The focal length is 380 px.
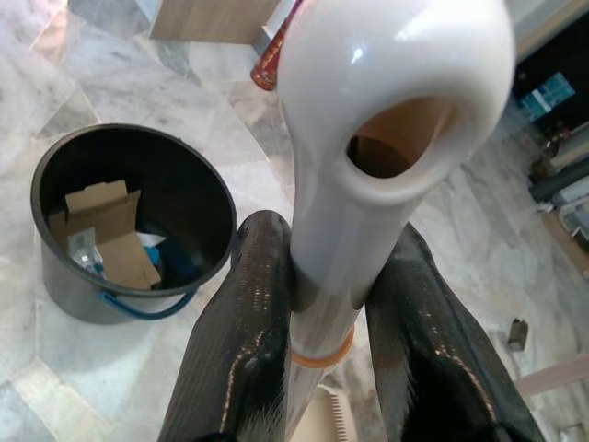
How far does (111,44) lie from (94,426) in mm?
933

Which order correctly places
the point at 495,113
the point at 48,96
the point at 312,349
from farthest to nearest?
the point at 48,96 → the point at 312,349 → the point at 495,113

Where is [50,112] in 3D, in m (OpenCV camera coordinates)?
(-0.563, -0.244, 0.819)

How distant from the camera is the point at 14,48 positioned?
839mm

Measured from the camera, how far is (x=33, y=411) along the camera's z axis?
0.589 meters

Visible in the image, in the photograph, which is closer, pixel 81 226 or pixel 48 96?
pixel 81 226

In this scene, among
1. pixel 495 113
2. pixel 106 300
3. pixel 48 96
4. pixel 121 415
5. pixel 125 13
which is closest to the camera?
pixel 495 113

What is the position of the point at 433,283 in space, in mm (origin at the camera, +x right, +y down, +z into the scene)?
(24, 11, 68)

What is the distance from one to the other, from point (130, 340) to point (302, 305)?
0.734 m

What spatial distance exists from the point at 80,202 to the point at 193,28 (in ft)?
2.667

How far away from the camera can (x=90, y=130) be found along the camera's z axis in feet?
1.772

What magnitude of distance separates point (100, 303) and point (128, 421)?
24.5 centimetres

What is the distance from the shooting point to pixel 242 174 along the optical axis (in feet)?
3.532

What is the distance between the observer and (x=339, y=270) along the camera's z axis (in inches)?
2.83

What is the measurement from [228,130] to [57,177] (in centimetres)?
64.2

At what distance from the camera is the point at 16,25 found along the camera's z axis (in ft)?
2.843

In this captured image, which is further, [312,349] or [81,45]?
[81,45]

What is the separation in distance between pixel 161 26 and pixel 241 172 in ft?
1.642

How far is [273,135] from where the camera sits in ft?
4.096

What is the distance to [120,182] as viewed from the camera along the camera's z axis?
0.655 m

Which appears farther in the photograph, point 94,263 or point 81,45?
point 81,45

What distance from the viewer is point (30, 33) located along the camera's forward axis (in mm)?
879

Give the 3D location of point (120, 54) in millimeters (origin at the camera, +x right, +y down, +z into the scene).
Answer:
(-498, -459, 1006)
